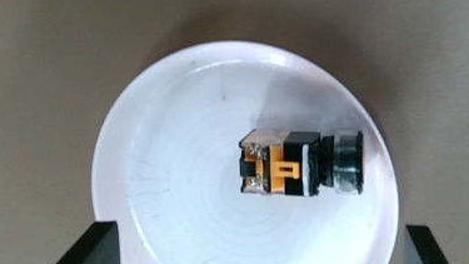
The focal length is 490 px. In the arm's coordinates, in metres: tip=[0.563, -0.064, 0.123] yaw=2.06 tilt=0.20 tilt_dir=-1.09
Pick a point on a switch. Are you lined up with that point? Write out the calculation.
Switch: at (302, 167)
Going straight down, the gripper lands at: (312, 152)
Error right in the picture ≈ -0.006 m
Error up in the picture ≈ -0.008 m
Picture right, in the arm's axes = (cos(yaw), sin(yaw)) = (cos(2.06), sin(2.06)) = (-0.470, 0.883)
Picture up, in the arm's axes = (-sin(yaw), cos(yaw)) = (-0.883, -0.470)
Move = error right × picture right + error up × picture up = -0.006 × (-0.470, 0.883) + (-0.008) × (-0.883, -0.470) = (0.010, -0.002) m
New position = tip + move = (0.563, -0.064) + (0.010, -0.002) = (0.573, -0.066) m
Distance to move = √(0.010² + (-0.002)²) = 0.010 m
Lined up (within 0.02 m)? 0.010 < 0.02, so yes
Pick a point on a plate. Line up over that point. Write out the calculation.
Plate: at (183, 260)
Going straight down, the gripper lands at: (312, 152)
Error right in the picture ≈ -0.091 m
Error up in the picture ≈ -0.085 m
Picture right, in the arm's axes = (cos(yaw), sin(yaw)) = (cos(2.06), sin(2.06)) = (-0.470, 0.883)
Picture up, in the arm's axes = (-sin(yaw), cos(yaw)) = (-0.883, -0.470)
Move = error right × picture right + error up × picture up = -0.091 × (-0.470, 0.883) + (-0.085) × (-0.883, -0.470) = (0.118, -0.040) m
New position = tip + move = (0.563, -0.064) + (0.118, -0.040) = (0.681, -0.104) m
Distance to move = √(0.118² + (-0.040)²) = 0.125 m
Lined up already (within 0.02 m)? 0.125 ≥ 0.02, so no
